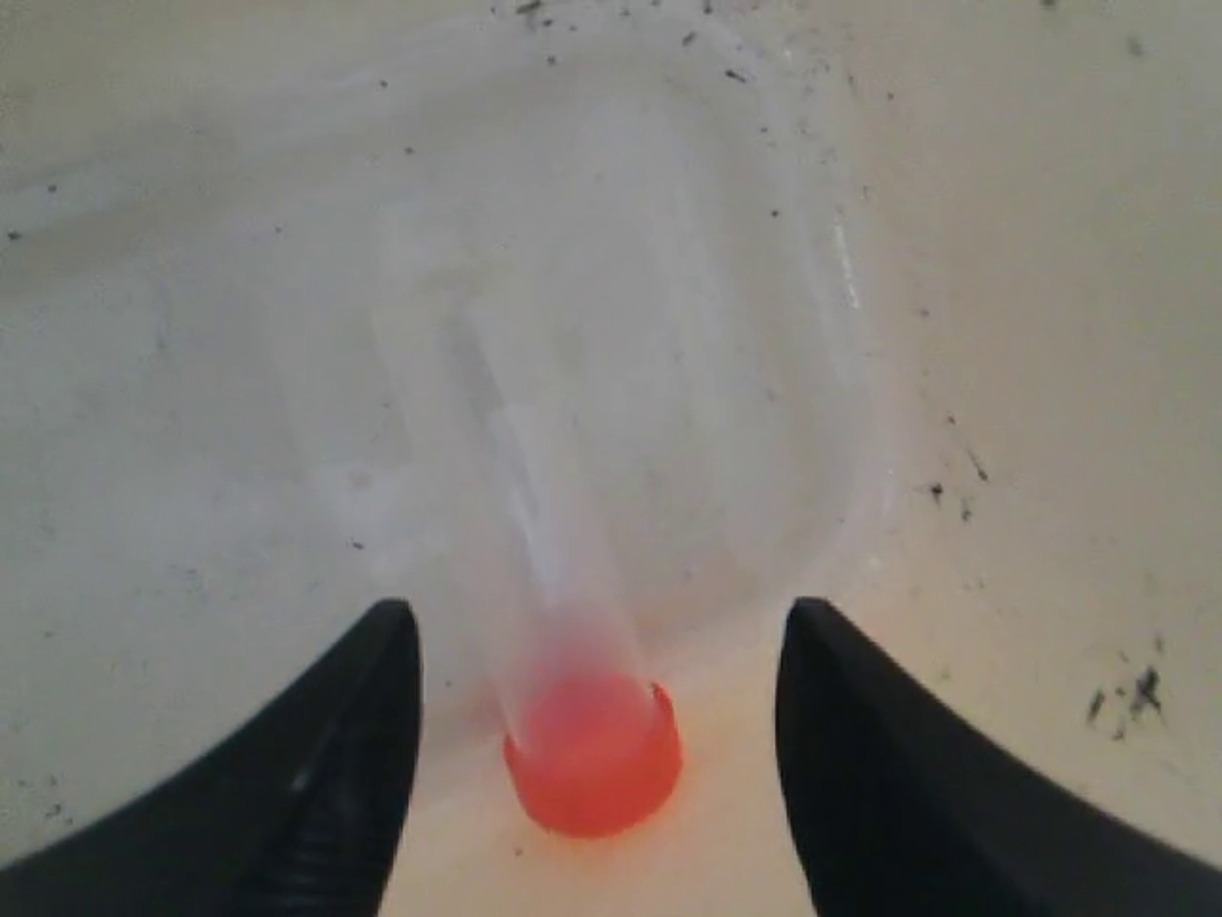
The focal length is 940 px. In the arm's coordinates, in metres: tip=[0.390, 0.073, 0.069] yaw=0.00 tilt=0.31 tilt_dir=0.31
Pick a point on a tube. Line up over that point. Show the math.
Tube: at (571, 650)
Spot straight below the gripper: (498, 494)
Gap right in the picture ≈ 0.014 m
Gap up in the picture ≈ -0.035 m
Picture right, in the arm's axes = (cos(yaw), sin(yaw)) = (cos(0.00), sin(0.00)) = (1.000, 0.000)
Picture up, in the arm's axes = (-sin(yaw), cos(yaw)) = (0.000, 1.000)
Move = gap right * picture right + gap up * picture up = 0.014 * (1.000, 0.000) + (-0.035) * (0.000, 1.000) = (0.014, -0.035) m
Goal = tip + move = (0.390, 0.073) + (0.014, -0.035) = (0.404, 0.038) m
Distance to move = sqrt(0.014^2 + (-0.035)^2) = 0.038 m
Already lined up (within 0.02 m)? 0.038 >= 0.02, so no
